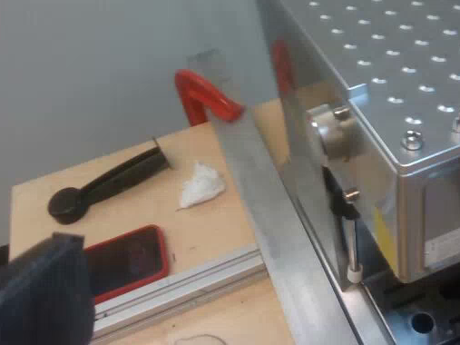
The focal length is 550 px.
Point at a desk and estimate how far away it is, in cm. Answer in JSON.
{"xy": [211, 227], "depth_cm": 64.7}
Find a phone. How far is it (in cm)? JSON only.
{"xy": [126, 259], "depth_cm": 61.2}
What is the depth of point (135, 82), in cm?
119.7
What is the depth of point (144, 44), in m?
1.150
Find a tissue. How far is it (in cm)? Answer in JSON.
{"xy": [201, 183], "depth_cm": 66.1}
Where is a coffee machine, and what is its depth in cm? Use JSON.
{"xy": [429, 27], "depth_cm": 30.8}
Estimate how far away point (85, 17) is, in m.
1.074
